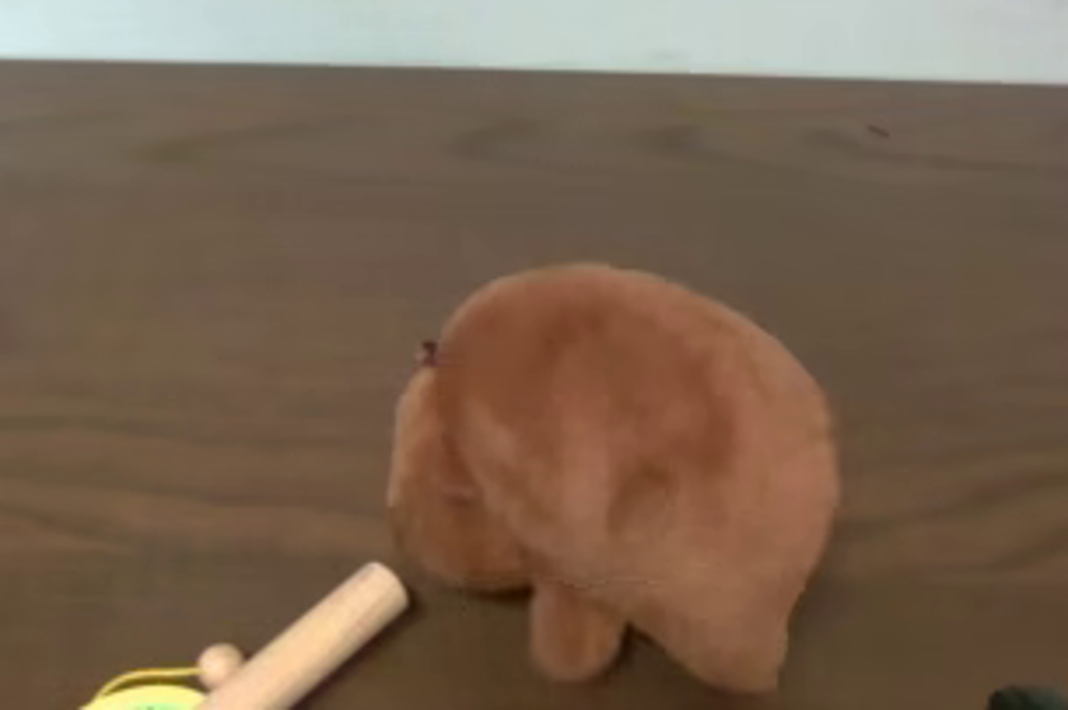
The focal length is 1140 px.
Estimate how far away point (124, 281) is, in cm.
42.3
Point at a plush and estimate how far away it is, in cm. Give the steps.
Pixel: (618, 459)
Edges: (401, 404), (820, 554)
Apparent size = sqrt((820 - 401)^2 + (554 - 404)^2) = 445 px
Physical size ≈ 10.4 cm
Distance = focal length * physical size / apparent size = 1140 * 10.4 / 445 = 26.6 cm
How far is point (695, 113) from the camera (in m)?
0.54
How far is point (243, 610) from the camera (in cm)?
29.5
